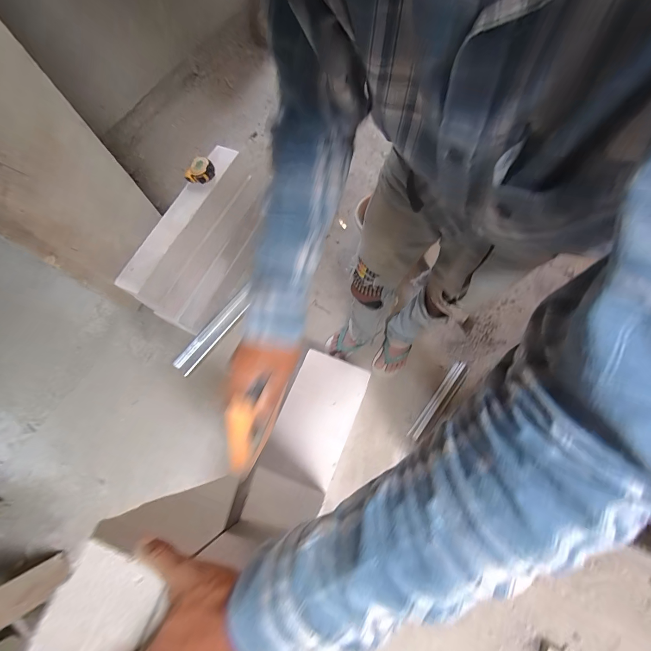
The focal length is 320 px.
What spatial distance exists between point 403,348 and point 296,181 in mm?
978

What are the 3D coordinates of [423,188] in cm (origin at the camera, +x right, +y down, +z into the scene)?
(14.8, -20.8, 48.0)

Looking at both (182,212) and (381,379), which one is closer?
(182,212)

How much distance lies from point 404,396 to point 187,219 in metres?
0.965

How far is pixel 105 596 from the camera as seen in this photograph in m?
0.261

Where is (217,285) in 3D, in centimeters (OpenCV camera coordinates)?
(-43.1, -16.0, 126.7)

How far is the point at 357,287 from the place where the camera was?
0.769 metres

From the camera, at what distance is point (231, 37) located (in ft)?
5.858

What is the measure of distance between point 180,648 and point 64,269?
98.9 cm

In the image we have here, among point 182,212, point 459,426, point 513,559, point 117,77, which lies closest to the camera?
point 513,559

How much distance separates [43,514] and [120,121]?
166.2cm

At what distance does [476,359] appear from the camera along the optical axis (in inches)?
47.14

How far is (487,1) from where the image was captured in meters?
0.163

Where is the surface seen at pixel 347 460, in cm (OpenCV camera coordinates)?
(7.6, 47.8, 112.0)

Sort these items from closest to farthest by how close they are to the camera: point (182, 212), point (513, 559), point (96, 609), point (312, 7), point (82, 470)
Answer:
1. point (513, 559)
2. point (312, 7)
3. point (96, 609)
4. point (182, 212)
5. point (82, 470)

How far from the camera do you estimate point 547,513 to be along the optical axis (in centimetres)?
13.5

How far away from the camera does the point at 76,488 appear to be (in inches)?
44.30

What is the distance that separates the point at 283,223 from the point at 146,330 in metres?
1.237

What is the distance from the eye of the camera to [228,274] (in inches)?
51.00

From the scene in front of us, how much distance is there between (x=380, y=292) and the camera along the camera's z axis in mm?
736

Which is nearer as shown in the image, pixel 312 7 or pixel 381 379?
pixel 312 7

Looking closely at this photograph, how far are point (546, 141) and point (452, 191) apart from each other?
10.0cm

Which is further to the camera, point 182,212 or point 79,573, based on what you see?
point 182,212
